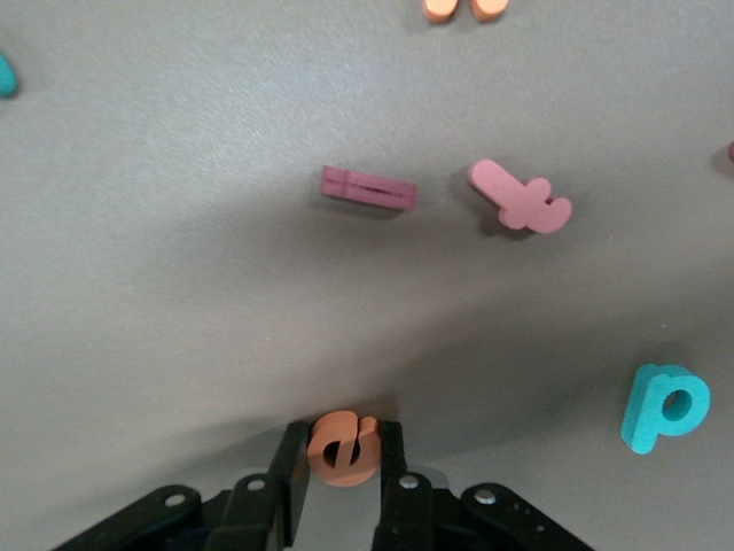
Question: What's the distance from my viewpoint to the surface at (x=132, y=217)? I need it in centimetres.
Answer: 13.6

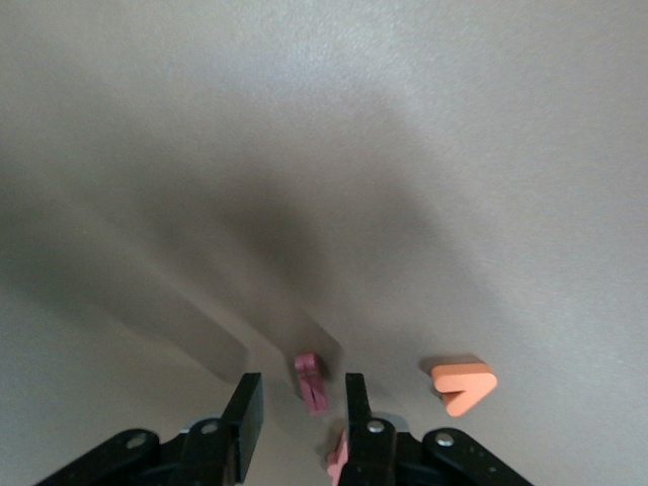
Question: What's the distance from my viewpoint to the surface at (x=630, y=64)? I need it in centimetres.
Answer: 12.7

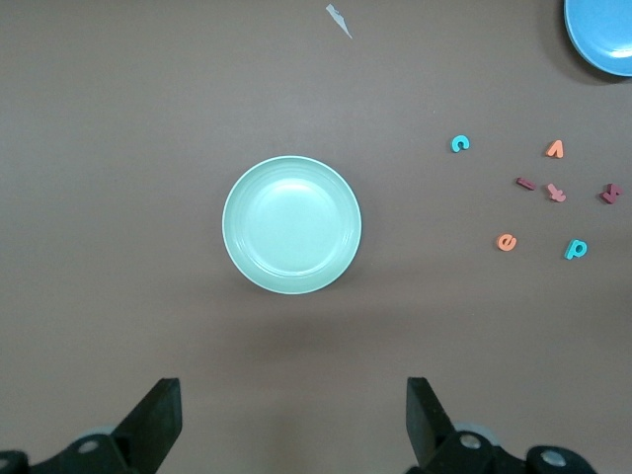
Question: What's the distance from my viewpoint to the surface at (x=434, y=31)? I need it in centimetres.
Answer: 53.2

